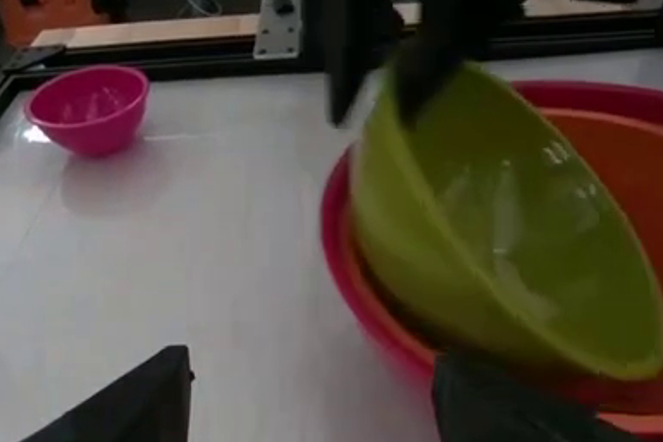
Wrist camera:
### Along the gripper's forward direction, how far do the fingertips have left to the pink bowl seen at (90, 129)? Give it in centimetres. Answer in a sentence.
The forward offset of the pink bowl seen at (90, 129) from the gripper's fingertips along the gripper's pointing direction is 41.2 cm.

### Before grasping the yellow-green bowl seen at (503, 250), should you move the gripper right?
Yes.

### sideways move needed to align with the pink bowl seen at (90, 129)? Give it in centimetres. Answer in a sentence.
To line the gripper up with the pink bowl seen at (90, 129), it needs to move 17.4 cm to the left.

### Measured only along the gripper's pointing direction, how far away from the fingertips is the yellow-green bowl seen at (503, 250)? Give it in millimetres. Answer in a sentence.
The yellow-green bowl seen at (503, 250) lies ahead of the gripper tips, along the gripper axis, by 193 mm.

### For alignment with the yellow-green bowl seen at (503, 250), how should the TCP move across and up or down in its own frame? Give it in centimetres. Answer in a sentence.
The sideways and vertical offset from the gripper's axis to the yellow-green bowl seen at (503, 250) is 11.4 cm to the right and 3.3 cm down.

